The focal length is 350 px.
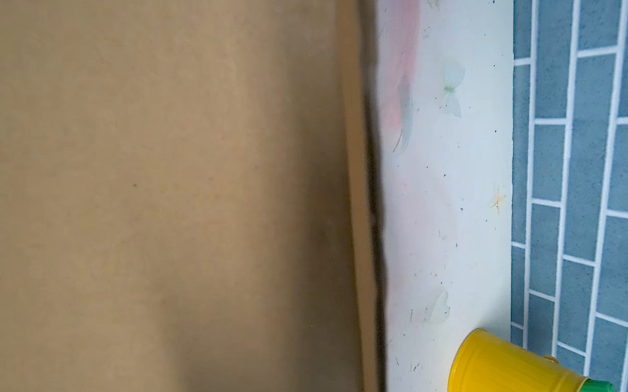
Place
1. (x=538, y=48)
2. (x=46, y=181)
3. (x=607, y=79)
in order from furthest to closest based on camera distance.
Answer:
(x=538, y=48)
(x=607, y=79)
(x=46, y=181)

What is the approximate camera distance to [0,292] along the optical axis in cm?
11.8

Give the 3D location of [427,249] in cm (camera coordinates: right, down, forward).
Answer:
(10.7, 4.8, 31.1)

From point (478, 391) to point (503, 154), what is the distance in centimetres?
24.3

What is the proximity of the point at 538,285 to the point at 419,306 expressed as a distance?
23.8 centimetres

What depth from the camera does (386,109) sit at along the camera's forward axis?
259 mm

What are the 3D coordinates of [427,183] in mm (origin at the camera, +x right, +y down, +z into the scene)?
(102, -10, 299)

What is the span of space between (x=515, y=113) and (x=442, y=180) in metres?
0.177

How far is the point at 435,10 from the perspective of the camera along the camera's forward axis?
27.8 cm

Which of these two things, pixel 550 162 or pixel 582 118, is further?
pixel 550 162

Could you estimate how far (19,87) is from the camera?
0.114m

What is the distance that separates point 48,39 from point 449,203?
29.6 cm

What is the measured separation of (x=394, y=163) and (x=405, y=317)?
0.132 metres

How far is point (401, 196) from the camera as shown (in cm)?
28.1

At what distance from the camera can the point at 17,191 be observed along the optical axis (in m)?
0.117

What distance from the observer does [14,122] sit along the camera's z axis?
0.378 ft

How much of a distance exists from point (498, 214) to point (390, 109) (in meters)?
0.214

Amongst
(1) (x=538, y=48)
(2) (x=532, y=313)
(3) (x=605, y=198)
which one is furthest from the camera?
(2) (x=532, y=313)

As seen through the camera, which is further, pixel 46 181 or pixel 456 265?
pixel 456 265

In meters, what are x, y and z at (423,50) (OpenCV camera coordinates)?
(0.089, -0.109, 0.275)

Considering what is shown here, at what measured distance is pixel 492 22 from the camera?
0.325 meters

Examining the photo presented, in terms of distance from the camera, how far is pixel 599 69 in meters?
0.320

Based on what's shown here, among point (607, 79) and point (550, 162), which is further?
point (550, 162)
